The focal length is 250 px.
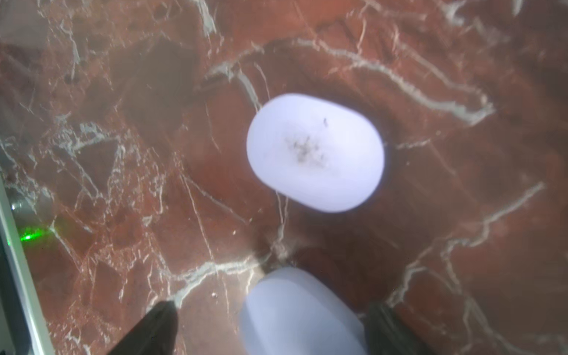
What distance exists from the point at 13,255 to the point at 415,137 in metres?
0.32

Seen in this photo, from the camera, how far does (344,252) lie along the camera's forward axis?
0.12 metres

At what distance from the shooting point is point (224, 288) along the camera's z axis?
0.464 feet

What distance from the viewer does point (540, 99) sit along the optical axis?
10.3 cm

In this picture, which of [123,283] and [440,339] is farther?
[123,283]

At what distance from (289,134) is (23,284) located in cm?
26.3

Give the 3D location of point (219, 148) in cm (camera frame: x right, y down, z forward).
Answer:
(-3.9, -1.6, 14.6)

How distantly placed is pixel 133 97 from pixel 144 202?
0.07 metres

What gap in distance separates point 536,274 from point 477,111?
62 millimetres

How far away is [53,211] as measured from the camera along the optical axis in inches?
7.56

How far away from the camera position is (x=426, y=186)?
0.371 ft

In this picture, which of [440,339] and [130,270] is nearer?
[440,339]

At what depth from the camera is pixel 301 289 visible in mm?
103

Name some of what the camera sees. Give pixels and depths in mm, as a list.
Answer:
- metal rail (12, 234): 207 mm

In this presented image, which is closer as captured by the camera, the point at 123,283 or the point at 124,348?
the point at 124,348

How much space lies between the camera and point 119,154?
172mm

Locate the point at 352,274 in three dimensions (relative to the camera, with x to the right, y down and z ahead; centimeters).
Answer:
(3.2, 4.3, 12.1)

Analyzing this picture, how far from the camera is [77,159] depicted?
0.609 ft
